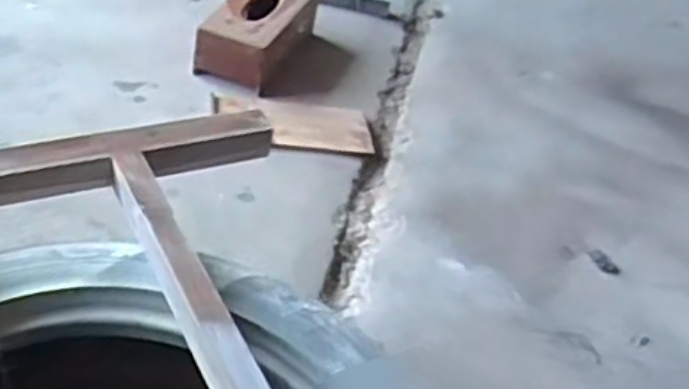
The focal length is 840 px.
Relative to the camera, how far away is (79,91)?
1.312 metres

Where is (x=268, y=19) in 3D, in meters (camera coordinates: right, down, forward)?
(-0.132, -0.298, 1.428)

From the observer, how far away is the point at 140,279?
0.746 meters

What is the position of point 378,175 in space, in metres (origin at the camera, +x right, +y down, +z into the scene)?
(0.048, -0.029, 1.318)

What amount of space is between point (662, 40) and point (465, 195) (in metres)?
0.772

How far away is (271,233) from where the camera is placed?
114.8 centimetres

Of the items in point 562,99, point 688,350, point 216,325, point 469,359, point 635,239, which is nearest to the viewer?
point 216,325

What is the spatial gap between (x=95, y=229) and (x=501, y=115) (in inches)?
29.92

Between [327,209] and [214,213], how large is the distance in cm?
17.1

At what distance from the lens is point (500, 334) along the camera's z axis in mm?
1076

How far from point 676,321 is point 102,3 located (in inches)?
42.94

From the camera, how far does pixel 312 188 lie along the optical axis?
4.089ft

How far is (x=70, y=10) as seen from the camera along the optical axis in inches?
58.67

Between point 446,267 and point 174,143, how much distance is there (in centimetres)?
46.7

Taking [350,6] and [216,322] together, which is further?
[350,6]

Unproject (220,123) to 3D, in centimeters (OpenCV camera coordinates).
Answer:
(-13.3, -7.6, 88.3)

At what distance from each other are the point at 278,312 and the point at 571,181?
2.584 feet

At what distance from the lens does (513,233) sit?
1.257m

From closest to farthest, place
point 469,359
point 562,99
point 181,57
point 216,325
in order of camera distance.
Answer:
point 216,325 → point 469,359 → point 181,57 → point 562,99

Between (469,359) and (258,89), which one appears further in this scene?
(258,89)

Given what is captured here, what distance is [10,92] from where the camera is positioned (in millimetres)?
1282

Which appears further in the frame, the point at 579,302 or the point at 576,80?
the point at 576,80

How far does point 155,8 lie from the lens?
5.093 feet
